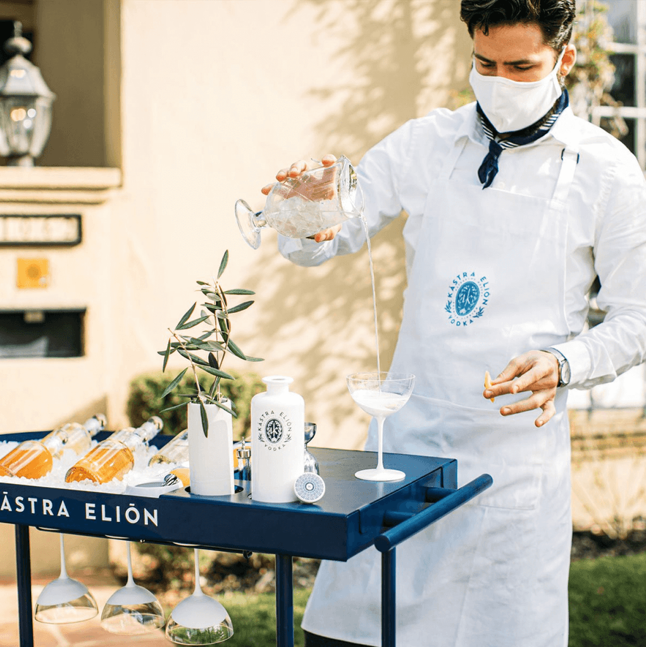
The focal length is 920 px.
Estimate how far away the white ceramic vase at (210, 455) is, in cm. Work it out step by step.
Edge pixels: (209, 404), (211, 495)
True size ≈ 16.1 cm
Apparent size = √((211 - 209)² + (495 - 404)²) = 91 px
Depth = focal length · true size / apparent size = 920 · 16.1 / 91 = 162.8 cm
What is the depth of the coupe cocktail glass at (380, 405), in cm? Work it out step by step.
Edge pixels: (380, 372), (380, 481)
True size ≈ 20.9 cm
Apparent size = 481 - 372 = 109 px
Depth = focal length · true size / apparent size = 920 · 20.9 / 109 = 176.4 cm
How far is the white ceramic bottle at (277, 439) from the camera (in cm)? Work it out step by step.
Edge pixels: (278, 375), (278, 503)
True size ≈ 21.6 cm
Apparent size = 503 - 375 = 128 px
Depth = focal length · true size / apparent size = 920 · 21.6 / 128 = 155.2 cm
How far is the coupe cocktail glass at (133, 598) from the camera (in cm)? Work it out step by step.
Edge pixels: (127, 541), (127, 634)
True size ≈ 18.4 cm
Apparent size = 634 - 541 = 93 px
Depth = focal length · true size / apparent size = 920 · 18.4 / 93 = 182.0 cm
